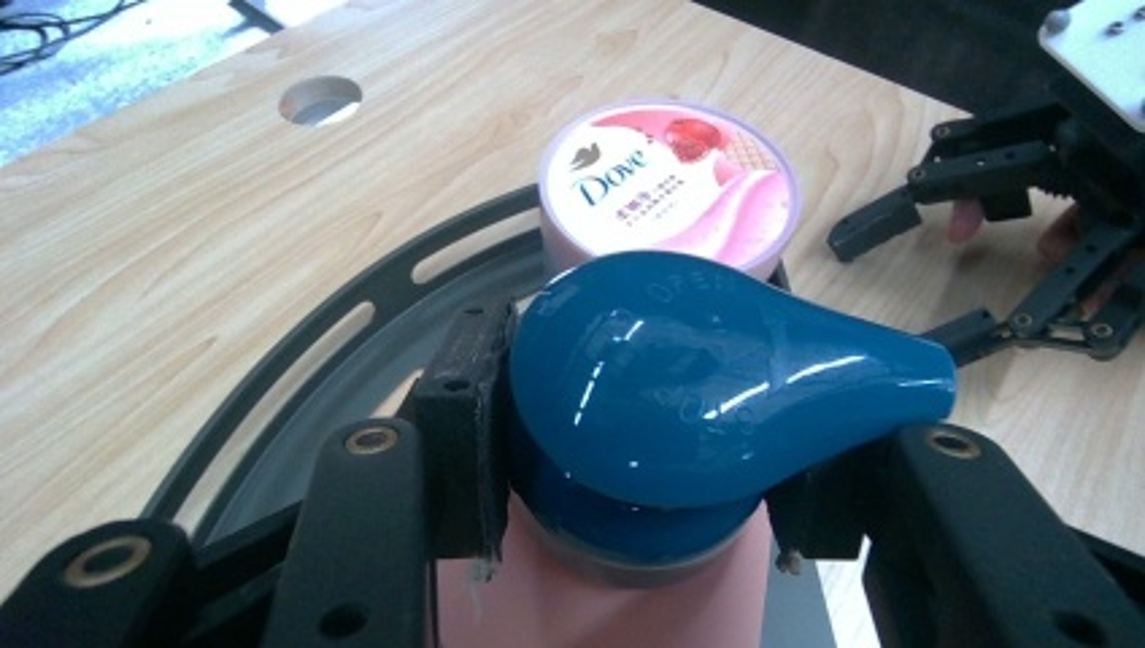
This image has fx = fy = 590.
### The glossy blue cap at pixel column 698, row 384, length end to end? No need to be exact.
2in

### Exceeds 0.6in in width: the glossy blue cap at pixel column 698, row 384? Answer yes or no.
yes

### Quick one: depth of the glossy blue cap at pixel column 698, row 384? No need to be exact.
3in

